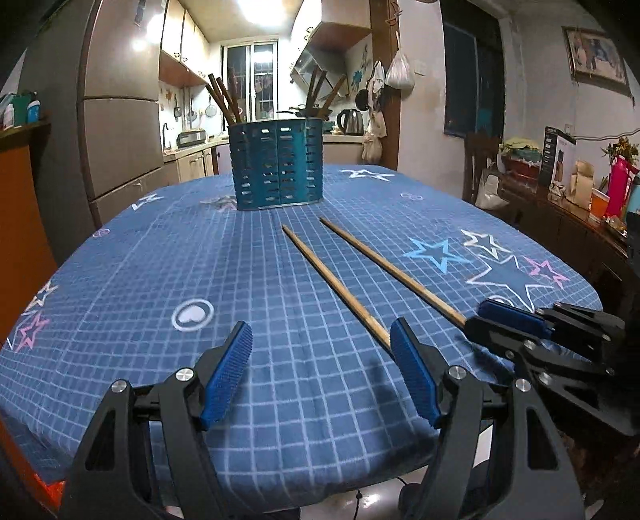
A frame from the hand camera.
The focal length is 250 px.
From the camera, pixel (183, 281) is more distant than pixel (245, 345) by 9.6 centimetres.
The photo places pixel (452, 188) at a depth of 153.3 centimetres.
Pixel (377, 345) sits 14.5 centimetres from the camera.
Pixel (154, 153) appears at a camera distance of 86.0 centimetres.
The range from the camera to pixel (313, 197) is 39.0 centimetres.
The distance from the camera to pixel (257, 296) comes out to 19.0 centimetres.
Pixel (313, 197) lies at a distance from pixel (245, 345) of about 31.7 centimetres.
